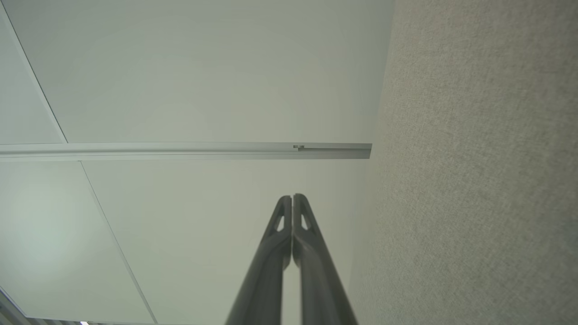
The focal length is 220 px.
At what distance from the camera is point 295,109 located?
2.180ft

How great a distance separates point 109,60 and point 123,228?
615 millimetres

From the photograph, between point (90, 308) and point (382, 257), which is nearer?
point (382, 257)

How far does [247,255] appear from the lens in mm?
920

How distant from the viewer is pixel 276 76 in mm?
624

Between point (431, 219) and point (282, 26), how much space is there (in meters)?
0.58

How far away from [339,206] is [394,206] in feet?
1.79

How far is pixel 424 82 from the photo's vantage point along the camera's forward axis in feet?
0.76

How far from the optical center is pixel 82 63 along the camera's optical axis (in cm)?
62.0

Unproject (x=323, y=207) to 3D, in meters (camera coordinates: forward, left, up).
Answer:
(0.832, -0.125, -0.101)

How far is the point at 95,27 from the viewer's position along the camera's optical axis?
0.58m

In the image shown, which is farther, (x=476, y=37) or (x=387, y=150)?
(x=387, y=150)

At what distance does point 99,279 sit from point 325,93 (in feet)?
4.15

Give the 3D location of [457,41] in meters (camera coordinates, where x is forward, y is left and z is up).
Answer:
(0.183, -0.142, 0.118)

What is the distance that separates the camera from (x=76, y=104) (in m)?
0.67

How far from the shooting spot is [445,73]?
0.651 ft

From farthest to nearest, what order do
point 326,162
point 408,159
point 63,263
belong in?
point 63,263, point 326,162, point 408,159

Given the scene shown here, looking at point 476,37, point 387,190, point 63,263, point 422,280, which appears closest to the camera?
point 476,37

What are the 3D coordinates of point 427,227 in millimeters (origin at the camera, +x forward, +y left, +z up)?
(218, -136, -47)

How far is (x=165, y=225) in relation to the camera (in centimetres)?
87.0

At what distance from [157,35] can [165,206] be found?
55.7cm

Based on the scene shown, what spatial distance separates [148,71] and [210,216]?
0.51 meters
